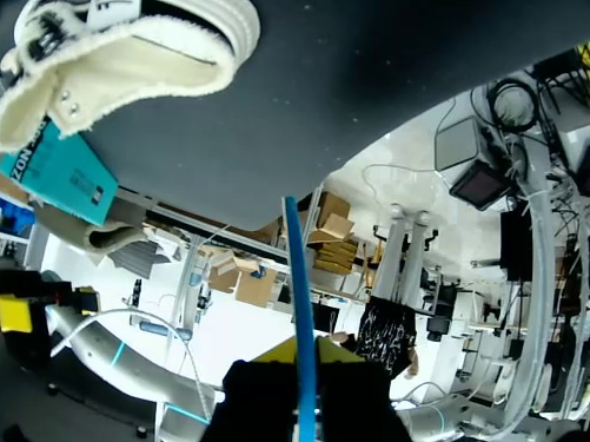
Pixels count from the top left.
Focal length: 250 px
Q1. I'm checking: pixel (x=333, y=283) further than 7m from the camera?
A1. Nope.

Q2. How far are pixel (x=204, y=282) and pixel (x=333, y=283) from each other? Round it.
A2. About 2.1m.

Q3. the depth at pixel (x=144, y=409)? Round it.
A3. About 2.1m.

Q4. Figure out the depth difference between pixel (x=410, y=251) and the closer pixel (x=408, y=350)
Round it.
A4. About 0.4m.

